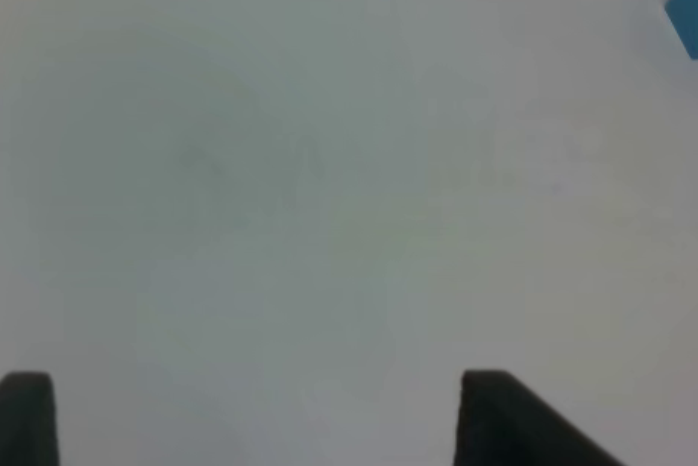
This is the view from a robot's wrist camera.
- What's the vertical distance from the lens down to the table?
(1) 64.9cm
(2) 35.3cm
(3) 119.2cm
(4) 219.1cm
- (2)
